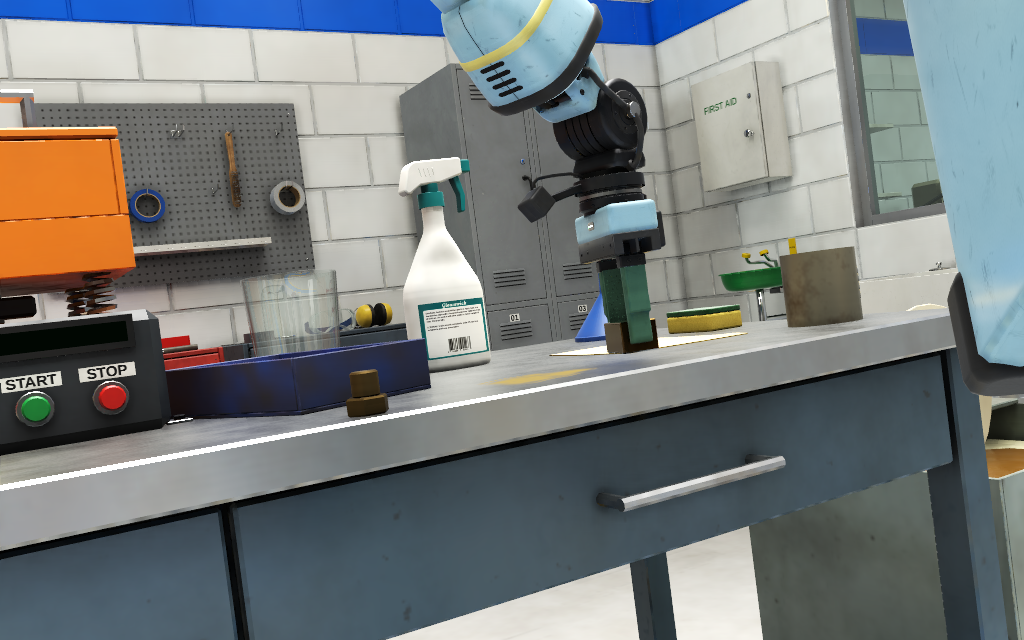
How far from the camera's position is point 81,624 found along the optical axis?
2.022 ft

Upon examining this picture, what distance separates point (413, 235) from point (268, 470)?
3101 millimetres

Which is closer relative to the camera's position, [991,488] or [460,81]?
[991,488]

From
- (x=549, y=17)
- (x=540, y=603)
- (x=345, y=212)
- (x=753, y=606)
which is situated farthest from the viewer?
(x=345, y=212)

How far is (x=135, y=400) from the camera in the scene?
838 mm

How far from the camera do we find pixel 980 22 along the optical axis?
1.091ft

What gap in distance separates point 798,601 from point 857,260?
7.233 feet

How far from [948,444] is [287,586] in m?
0.774

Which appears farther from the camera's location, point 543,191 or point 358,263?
point 358,263

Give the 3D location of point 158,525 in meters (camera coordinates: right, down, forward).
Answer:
(-0.242, 0.141, 0.644)

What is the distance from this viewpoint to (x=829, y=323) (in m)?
1.132

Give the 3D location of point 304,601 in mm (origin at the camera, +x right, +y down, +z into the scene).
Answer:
(-153, 207, 692)

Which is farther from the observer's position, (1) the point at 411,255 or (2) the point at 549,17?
(1) the point at 411,255

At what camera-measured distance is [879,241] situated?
3.467 meters

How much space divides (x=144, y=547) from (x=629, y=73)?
13.045 ft

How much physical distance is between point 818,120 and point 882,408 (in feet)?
9.398

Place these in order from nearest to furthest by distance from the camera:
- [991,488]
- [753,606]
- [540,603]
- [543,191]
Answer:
1. [543,191]
2. [991,488]
3. [753,606]
4. [540,603]

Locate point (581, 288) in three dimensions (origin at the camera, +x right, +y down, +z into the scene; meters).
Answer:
(0.262, -0.119, 3.546)

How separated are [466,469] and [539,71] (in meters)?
0.348

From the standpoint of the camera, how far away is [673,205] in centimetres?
440.9

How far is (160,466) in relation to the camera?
62.8cm

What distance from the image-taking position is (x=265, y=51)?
345.9cm

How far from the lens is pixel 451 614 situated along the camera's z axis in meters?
0.751
